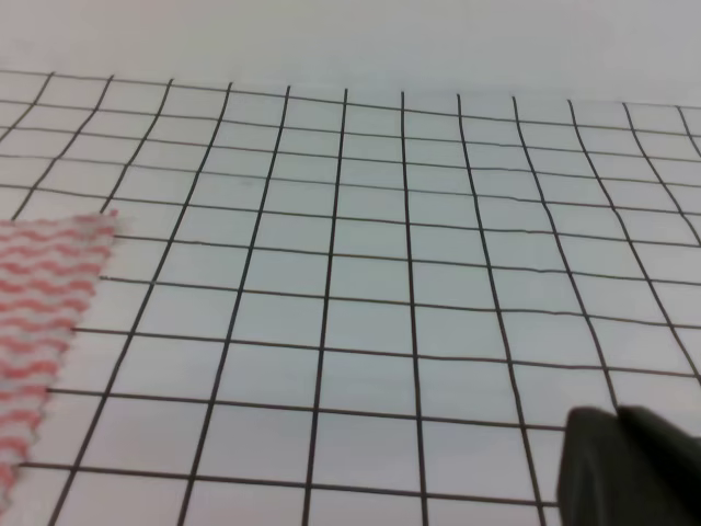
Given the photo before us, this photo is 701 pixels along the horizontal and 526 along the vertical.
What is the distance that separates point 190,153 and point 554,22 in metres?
0.298

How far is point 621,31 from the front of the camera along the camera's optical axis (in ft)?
1.726

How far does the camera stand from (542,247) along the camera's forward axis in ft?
1.367

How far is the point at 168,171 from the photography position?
45.1 centimetres

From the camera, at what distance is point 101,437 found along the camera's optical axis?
0.288 metres

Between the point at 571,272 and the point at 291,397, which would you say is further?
the point at 571,272

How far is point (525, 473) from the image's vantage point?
0.957 ft

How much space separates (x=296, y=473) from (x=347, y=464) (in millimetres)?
23

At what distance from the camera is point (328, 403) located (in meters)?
0.311

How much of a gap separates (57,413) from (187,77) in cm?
33.5

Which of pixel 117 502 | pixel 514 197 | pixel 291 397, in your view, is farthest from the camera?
pixel 514 197

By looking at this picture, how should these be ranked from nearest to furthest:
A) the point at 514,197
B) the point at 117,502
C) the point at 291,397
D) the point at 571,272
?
the point at 117,502, the point at 291,397, the point at 571,272, the point at 514,197

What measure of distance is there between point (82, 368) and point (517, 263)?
9.84 inches

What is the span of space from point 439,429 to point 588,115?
356 millimetres

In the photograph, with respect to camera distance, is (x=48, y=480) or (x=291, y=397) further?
(x=291, y=397)

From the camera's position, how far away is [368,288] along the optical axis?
376 millimetres

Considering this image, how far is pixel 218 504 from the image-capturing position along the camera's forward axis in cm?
26.8

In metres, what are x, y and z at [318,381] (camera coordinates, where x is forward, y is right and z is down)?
(0.321, -0.010, 0.048)

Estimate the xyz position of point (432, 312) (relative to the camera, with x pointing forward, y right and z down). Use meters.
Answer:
(0.364, 0.051, 0.016)

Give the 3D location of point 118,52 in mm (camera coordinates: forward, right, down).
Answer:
(530, -174, -182)

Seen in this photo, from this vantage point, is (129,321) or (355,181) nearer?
(129,321)

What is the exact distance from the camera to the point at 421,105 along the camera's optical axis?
0.545 meters

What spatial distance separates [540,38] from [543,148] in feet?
0.303
